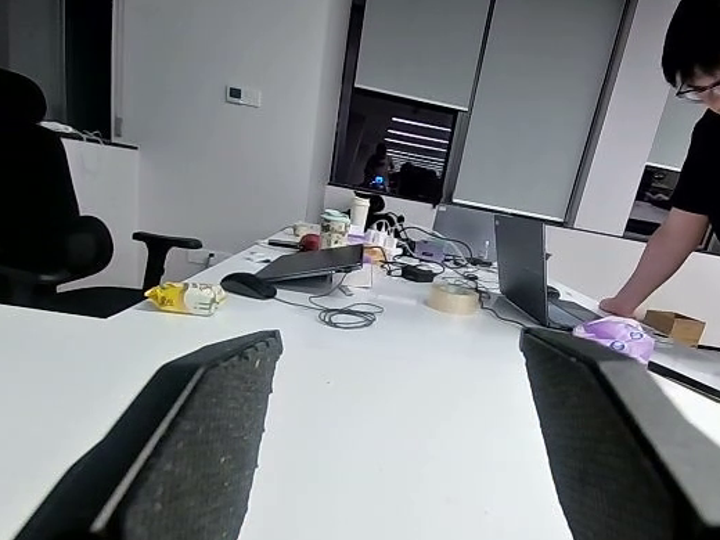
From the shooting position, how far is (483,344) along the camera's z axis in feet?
2.403

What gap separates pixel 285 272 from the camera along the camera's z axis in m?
0.908

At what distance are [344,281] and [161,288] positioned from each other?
1.410ft

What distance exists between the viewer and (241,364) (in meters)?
0.081

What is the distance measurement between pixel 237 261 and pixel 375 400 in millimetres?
670

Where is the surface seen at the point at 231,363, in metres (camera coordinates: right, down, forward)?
(-0.023, 0.017, 0.078)

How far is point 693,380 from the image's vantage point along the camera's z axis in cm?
69.5

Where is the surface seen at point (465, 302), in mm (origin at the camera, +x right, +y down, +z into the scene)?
(234, 72, 905)

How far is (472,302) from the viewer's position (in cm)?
91.7

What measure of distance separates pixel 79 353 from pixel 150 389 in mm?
493

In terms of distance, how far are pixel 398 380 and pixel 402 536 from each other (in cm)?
25.8

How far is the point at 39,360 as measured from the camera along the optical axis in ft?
1.468

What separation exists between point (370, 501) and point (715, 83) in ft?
2.653

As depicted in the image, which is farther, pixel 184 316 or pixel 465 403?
pixel 184 316

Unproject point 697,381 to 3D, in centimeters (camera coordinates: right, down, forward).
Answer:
(59.4, 19.5, 68.9)

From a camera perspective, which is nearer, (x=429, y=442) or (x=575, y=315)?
(x=429, y=442)

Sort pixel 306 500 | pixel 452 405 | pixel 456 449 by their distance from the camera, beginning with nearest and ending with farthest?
pixel 306 500, pixel 456 449, pixel 452 405

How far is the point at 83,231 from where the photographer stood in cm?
141.6

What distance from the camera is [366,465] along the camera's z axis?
1.137ft

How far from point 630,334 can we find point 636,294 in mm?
440

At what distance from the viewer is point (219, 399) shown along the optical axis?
0.072 meters

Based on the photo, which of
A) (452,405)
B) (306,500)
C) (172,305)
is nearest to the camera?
(306,500)

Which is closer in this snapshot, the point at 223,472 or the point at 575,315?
the point at 223,472
